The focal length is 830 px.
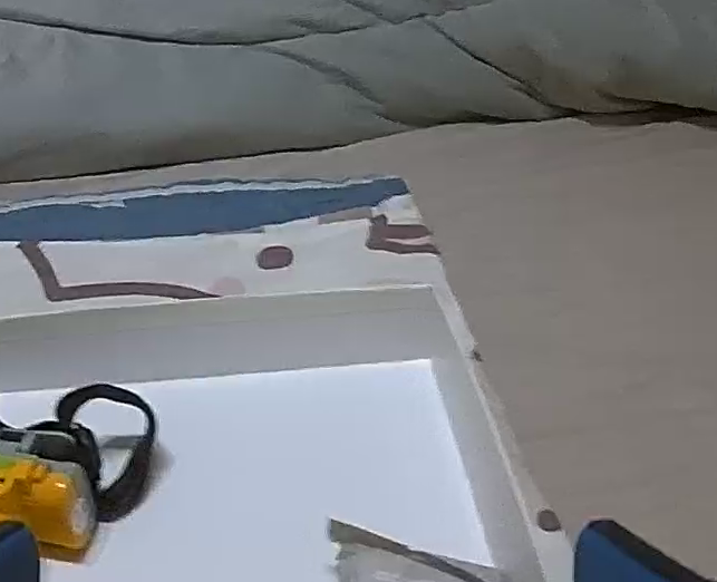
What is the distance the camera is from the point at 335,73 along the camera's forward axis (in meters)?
0.75

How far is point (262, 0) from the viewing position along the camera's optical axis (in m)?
0.73

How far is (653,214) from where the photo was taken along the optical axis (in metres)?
0.67

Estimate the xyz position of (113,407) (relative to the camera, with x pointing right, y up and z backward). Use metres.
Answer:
(-0.137, -0.065, -0.448)

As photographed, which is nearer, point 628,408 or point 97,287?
point 628,408

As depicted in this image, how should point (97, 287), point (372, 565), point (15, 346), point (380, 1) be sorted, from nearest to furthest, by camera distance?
point (372, 565) → point (15, 346) → point (97, 287) → point (380, 1)

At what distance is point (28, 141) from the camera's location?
68.7cm

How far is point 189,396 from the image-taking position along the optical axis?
456mm

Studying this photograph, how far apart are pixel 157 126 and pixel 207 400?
0.34 m

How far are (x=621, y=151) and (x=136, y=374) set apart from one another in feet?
1.72

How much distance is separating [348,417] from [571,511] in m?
0.13

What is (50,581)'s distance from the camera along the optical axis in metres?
0.35

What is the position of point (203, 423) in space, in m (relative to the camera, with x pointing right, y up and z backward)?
(-0.084, -0.071, -0.440)

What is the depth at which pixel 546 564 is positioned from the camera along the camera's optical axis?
1.011 ft

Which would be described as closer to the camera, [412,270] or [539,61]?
[412,270]

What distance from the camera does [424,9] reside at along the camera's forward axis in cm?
75.3

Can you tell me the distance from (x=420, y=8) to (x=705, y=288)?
371mm

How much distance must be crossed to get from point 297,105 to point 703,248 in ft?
1.23

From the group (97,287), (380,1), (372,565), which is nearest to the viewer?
(372,565)

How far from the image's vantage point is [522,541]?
13.01 inches

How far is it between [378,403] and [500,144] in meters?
0.39

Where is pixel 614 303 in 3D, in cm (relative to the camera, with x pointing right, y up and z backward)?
(17.9, -0.8, -56.1)

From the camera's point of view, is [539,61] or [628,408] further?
[539,61]
